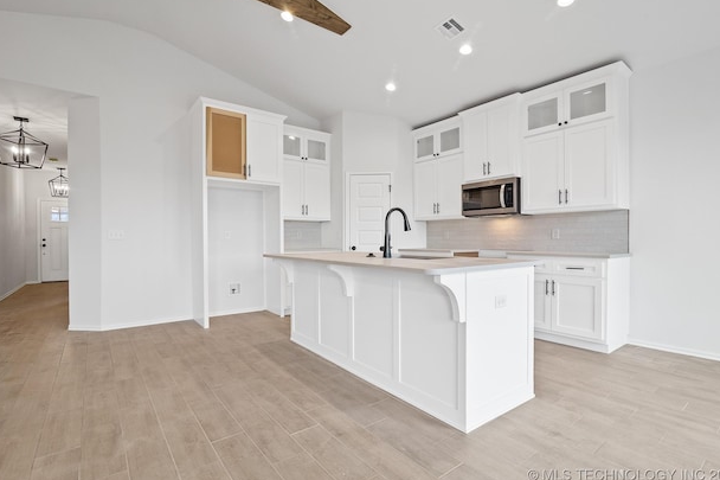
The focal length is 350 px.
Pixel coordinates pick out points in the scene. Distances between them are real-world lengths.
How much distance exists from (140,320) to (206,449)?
10.5 ft

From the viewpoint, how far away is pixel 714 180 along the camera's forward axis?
2.97 m

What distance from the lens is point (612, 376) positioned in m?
2.66

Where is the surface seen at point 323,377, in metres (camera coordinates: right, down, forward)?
(-0.27, 1.04, 2.70)

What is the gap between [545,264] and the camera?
11.7 ft

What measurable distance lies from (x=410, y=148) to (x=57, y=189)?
8.08 metres

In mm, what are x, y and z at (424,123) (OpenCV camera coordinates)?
(976, -1754, 5301)

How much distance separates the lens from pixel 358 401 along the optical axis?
2.30m

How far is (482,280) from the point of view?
6.51ft

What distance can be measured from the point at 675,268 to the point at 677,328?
549 millimetres

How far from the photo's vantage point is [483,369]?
6.53ft

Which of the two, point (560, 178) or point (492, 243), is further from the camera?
point (492, 243)

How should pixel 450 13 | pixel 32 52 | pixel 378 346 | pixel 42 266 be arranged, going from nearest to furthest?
pixel 378 346 < pixel 450 13 < pixel 32 52 < pixel 42 266

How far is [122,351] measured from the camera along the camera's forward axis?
3412 mm

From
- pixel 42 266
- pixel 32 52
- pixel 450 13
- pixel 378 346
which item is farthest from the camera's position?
pixel 42 266

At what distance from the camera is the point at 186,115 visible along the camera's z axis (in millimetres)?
4656

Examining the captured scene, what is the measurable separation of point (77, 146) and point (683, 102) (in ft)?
20.7

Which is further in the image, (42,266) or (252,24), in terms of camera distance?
(42,266)

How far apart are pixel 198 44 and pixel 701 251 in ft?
19.0

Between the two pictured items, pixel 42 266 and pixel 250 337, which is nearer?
pixel 250 337

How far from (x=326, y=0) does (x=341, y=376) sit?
3.32 m

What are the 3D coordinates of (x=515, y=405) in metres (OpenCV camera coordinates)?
(0.95, 1.01, 2.16)

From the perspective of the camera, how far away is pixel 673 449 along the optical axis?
1730 mm
